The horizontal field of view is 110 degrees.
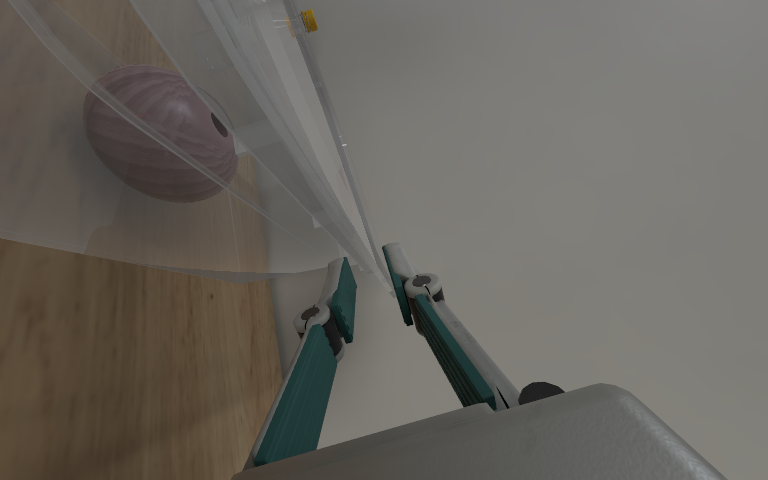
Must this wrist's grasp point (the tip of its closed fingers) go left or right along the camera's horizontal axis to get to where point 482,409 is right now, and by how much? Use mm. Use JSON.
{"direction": "right", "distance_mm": 28}

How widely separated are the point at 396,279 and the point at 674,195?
23.55 inches

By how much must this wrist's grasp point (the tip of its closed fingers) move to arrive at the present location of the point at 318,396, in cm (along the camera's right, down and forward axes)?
(-1.5, 3.3, -7.1)

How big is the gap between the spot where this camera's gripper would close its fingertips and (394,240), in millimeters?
326

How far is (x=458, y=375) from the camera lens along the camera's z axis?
81 millimetres

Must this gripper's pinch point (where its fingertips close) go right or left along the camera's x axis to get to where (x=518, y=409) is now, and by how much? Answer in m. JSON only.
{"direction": "right", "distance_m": 0.031}

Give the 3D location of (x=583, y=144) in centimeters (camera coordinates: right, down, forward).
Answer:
(37.8, -18.1, 51.8)

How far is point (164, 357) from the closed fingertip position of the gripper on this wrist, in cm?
21.8

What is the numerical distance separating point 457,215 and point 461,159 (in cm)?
12.2

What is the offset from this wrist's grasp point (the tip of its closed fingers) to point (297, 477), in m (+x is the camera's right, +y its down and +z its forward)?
(-0.006, 0.015, -0.125)

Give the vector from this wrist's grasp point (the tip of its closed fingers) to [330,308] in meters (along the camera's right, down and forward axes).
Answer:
(-0.018, 0.010, -0.034)

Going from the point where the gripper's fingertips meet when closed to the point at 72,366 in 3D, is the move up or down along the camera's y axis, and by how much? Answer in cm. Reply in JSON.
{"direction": "down", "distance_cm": 5.9}

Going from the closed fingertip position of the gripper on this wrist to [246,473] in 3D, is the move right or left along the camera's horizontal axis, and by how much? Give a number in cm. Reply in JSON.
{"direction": "left", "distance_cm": 1.9}

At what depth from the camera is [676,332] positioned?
39.7cm

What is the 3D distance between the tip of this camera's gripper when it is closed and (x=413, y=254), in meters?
0.32

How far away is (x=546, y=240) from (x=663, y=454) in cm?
49.2

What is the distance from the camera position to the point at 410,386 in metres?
0.41

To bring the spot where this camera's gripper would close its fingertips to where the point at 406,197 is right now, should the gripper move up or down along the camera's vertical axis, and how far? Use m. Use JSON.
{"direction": "up", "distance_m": 0.105}

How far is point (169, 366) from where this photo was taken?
9.72 inches

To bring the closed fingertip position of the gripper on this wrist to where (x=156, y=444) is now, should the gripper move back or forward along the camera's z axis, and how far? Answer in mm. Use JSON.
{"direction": "forward", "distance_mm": 45}
